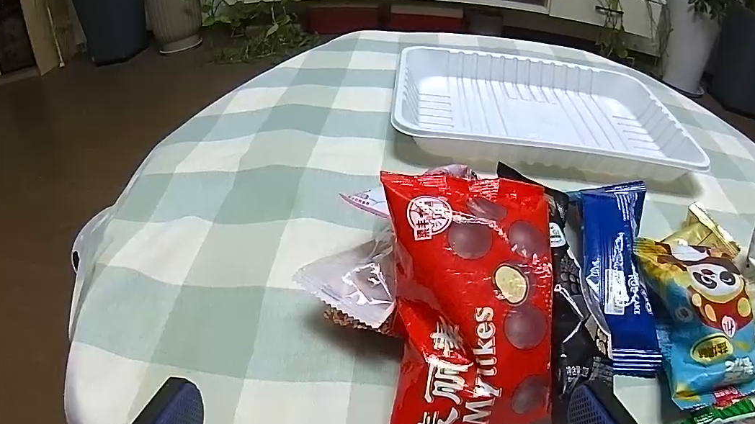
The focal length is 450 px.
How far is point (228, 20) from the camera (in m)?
1.823
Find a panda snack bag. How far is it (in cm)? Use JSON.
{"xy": [708, 346], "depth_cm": 19.9}
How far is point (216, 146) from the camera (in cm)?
36.5
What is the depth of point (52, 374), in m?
0.772
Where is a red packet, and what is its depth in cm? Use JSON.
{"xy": [472, 245], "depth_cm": 19.2}
